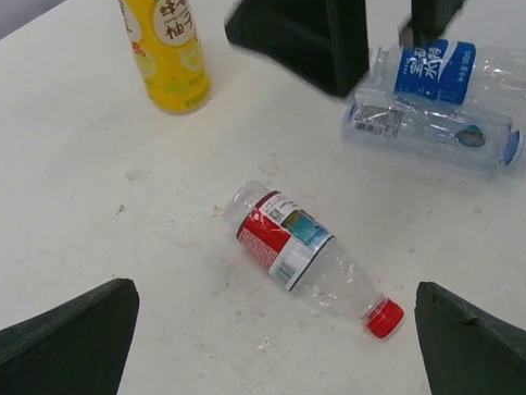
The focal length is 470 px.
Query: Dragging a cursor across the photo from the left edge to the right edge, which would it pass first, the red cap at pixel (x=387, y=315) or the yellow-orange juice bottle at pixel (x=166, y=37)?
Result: the yellow-orange juice bottle
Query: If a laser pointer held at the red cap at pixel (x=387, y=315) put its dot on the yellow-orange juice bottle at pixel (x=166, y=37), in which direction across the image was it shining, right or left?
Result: left
